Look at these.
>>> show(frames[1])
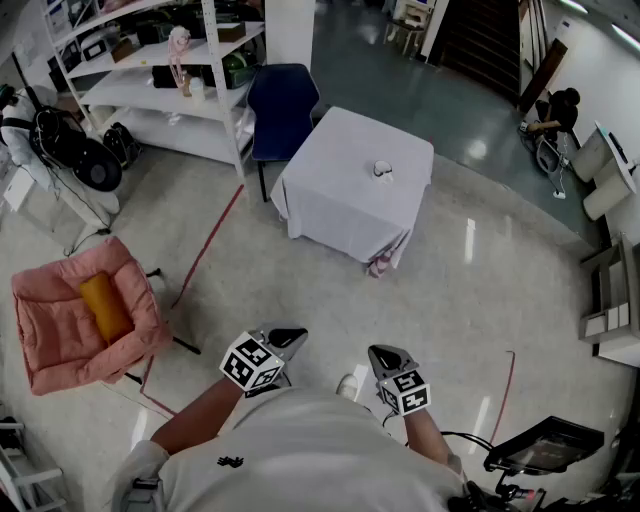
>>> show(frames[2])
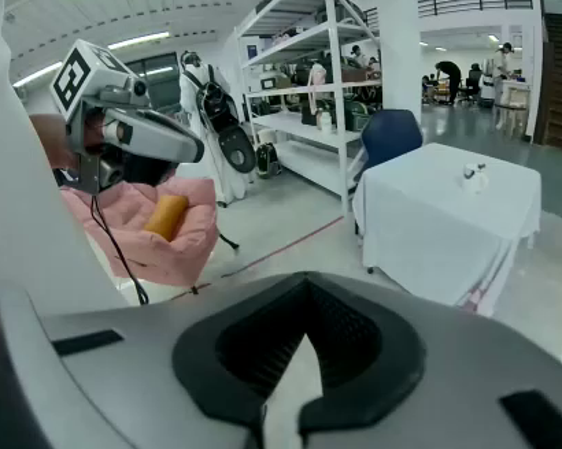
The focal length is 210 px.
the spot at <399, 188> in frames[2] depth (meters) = 0.70
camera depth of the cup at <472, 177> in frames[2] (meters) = 0.51
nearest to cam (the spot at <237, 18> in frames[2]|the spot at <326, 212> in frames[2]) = spot at <326, 212> in frames[2]
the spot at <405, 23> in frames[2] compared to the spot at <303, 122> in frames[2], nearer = spot at <405, 23> in frames[2]
